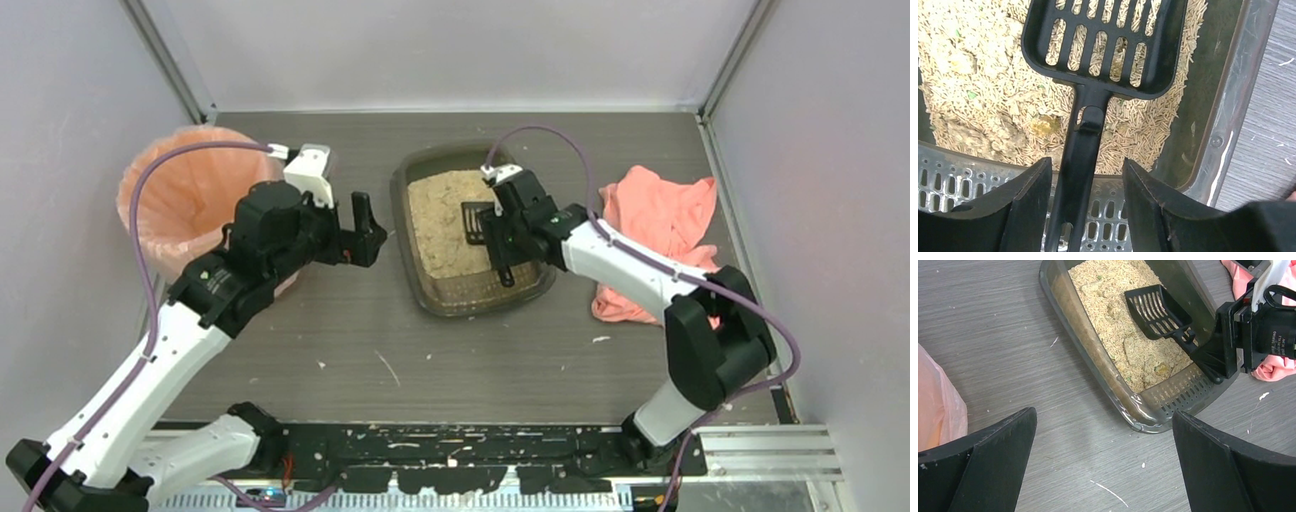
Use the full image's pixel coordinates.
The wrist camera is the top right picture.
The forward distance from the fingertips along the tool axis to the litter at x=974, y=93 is three inches.
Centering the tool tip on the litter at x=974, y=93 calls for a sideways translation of four inches to the left.
